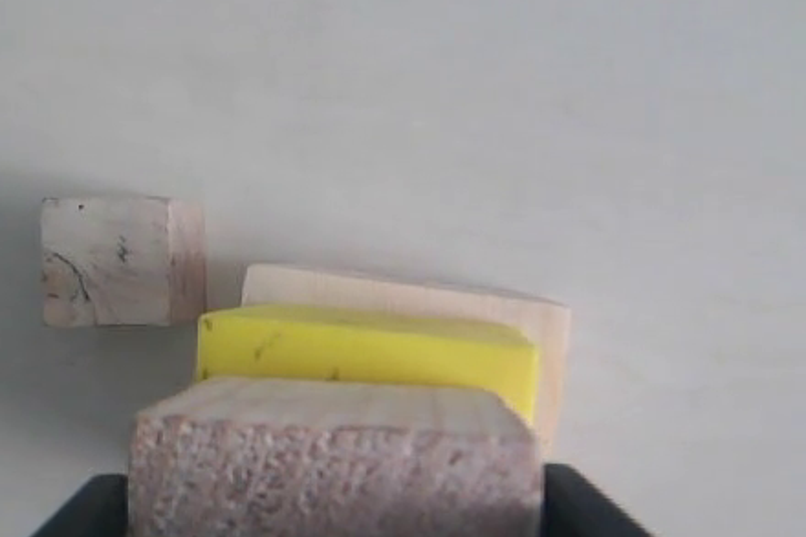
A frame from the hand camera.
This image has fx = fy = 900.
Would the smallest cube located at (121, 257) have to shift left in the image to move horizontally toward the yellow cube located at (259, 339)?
no
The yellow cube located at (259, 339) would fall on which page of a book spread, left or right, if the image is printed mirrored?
right
